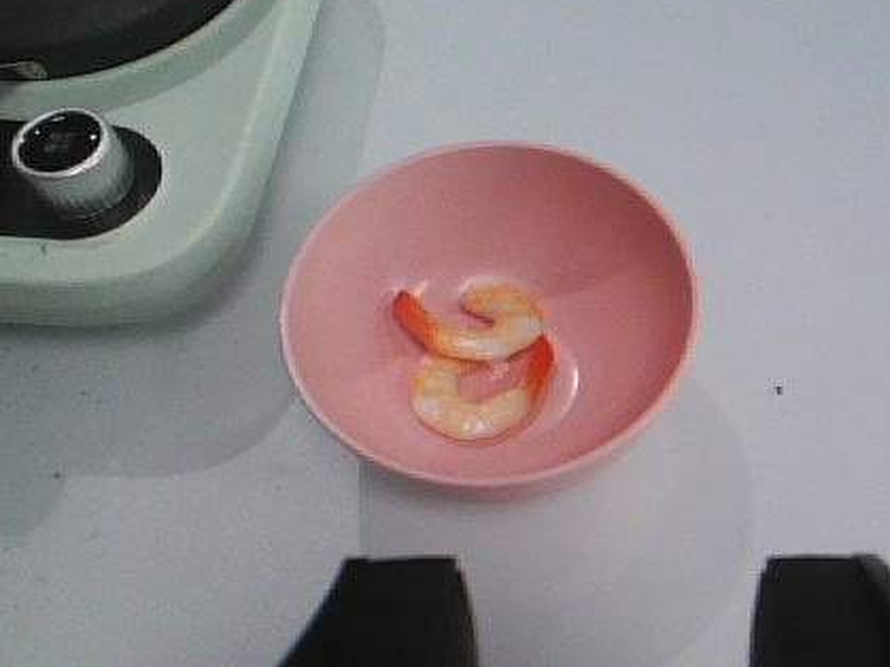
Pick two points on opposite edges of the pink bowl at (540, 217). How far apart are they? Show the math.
Real size ≈ 13.2 cm
Edges: (281, 317), (695, 317)
Apparent size = 695 − 281 = 414 px
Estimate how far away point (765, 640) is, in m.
0.10
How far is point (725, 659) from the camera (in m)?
0.34
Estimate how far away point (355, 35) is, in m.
0.49
